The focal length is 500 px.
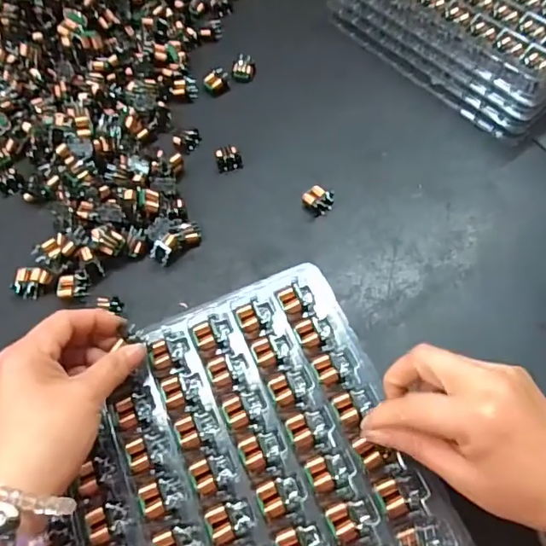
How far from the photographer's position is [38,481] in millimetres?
241

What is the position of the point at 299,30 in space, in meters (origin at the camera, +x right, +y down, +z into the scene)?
(0.029, -0.259, 0.538)

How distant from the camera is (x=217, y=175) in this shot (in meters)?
0.446

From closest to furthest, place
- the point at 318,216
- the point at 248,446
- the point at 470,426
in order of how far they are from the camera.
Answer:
the point at 470,426
the point at 248,446
the point at 318,216

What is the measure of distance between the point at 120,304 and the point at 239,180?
0.487ft

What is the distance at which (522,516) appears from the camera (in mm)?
256

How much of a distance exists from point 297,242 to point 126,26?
0.293 meters

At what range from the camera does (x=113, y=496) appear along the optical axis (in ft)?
0.982

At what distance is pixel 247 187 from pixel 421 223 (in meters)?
0.151

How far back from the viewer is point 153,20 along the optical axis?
0.508m

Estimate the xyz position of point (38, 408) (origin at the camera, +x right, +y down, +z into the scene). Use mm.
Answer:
(-120, 69, 258)

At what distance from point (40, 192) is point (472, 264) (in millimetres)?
360

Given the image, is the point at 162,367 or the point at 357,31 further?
the point at 357,31

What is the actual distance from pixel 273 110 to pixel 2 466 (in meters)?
0.371

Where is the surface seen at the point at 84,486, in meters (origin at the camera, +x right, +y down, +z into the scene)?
(-0.112, 0.127, 0.299)

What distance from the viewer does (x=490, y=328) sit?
0.368 m

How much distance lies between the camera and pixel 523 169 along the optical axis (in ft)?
1.436

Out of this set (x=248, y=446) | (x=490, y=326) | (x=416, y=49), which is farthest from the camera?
(x=416, y=49)

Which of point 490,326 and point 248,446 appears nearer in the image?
point 248,446

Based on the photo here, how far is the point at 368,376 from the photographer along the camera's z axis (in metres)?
0.329

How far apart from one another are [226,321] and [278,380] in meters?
0.055

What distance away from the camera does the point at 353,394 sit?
1.056 feet

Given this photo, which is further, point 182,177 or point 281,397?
point 182,177
